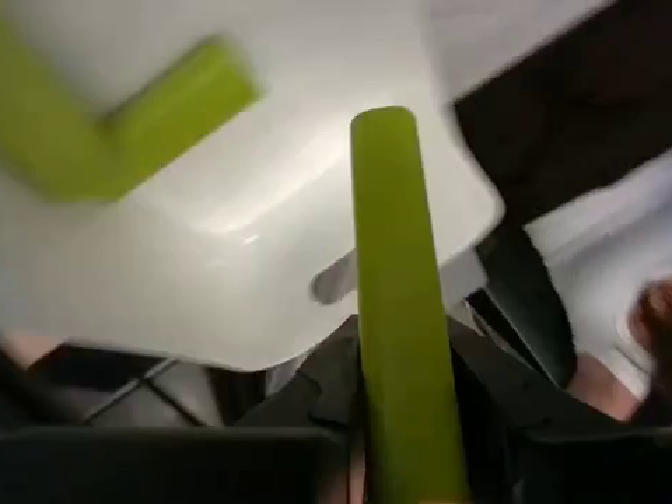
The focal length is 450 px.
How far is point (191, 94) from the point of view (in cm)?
16.1

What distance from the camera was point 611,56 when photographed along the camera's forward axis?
57.4 cm

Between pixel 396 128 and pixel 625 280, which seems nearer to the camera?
pixel 396 128

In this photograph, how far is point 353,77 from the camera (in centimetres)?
21.5

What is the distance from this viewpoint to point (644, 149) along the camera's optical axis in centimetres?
68.2

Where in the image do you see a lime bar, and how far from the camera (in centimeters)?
(401, 322), 7.8 centimeters

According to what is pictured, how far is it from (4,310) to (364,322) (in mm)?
113

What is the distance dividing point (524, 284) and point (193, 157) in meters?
0.743

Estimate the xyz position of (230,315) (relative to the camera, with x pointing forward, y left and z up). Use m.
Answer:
(0.228, 0.053, -0.032)

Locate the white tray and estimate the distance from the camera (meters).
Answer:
(172, 266), 0.210 meters

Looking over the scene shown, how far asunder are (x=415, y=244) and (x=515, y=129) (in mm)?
653

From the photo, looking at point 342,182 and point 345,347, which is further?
point 342,182

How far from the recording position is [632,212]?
2.289ft

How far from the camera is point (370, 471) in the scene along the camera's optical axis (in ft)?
0.233

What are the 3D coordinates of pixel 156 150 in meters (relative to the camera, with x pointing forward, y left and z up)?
(0.168, 0.066, 0.037)

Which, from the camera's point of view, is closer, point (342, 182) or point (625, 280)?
point (342, 182)

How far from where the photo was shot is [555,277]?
0.775 m

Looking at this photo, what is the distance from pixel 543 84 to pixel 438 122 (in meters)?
0.506

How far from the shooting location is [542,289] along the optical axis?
803 mm
